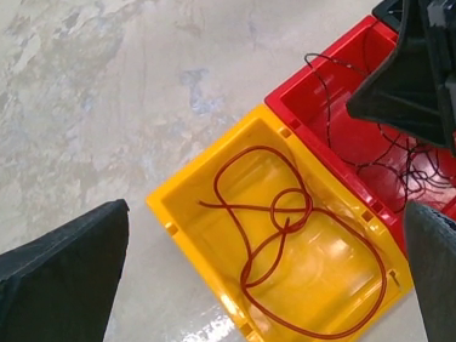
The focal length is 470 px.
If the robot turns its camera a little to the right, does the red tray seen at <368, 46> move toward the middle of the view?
yes

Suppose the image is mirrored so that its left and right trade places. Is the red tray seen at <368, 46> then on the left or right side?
left

